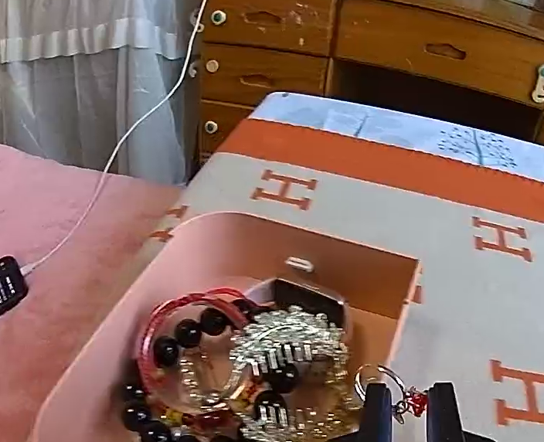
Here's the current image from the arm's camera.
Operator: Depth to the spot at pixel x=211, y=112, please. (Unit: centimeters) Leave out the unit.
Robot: 122.9
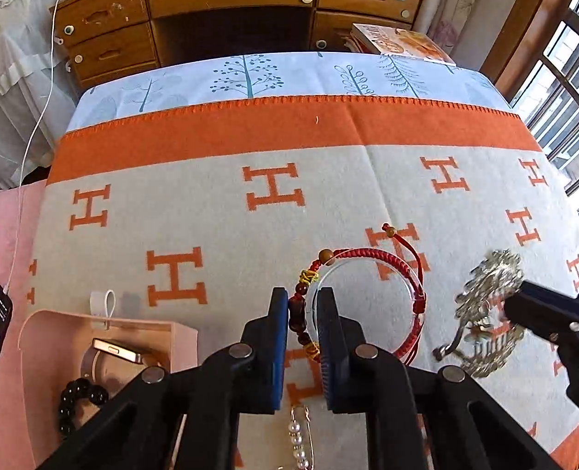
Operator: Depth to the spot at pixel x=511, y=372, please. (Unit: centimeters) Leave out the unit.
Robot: 17.1
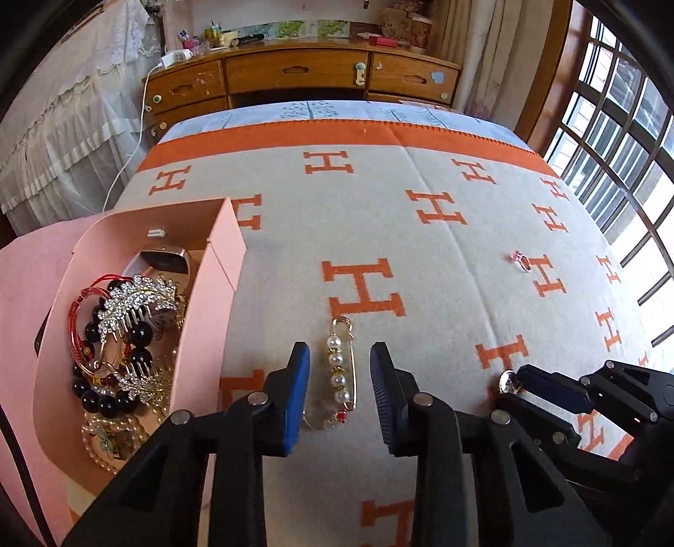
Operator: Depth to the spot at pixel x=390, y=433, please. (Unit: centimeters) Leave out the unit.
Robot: 7.1
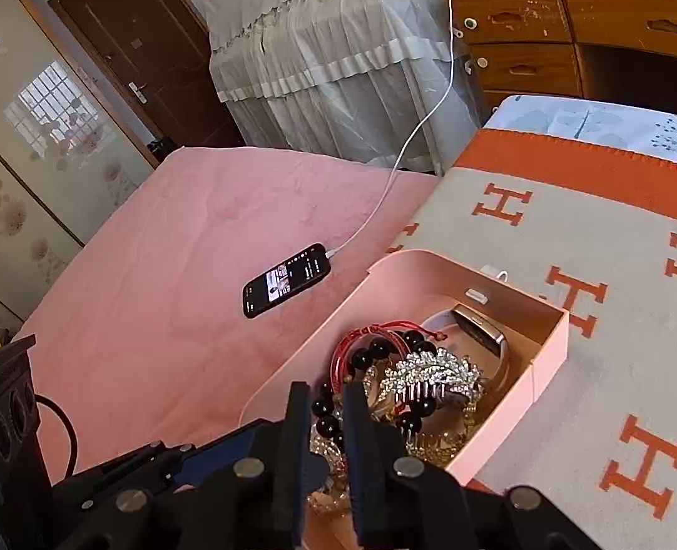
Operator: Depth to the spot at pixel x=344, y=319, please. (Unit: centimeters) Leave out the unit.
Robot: 25.6
